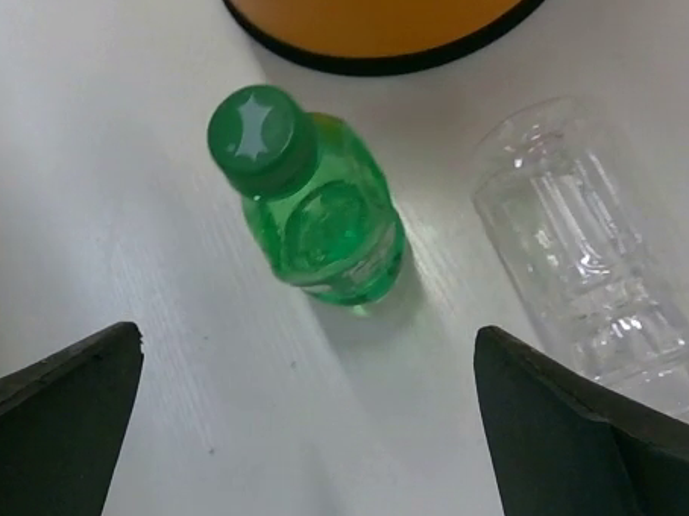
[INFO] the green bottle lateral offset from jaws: 4 mm right.
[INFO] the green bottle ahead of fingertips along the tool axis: 62 mm.
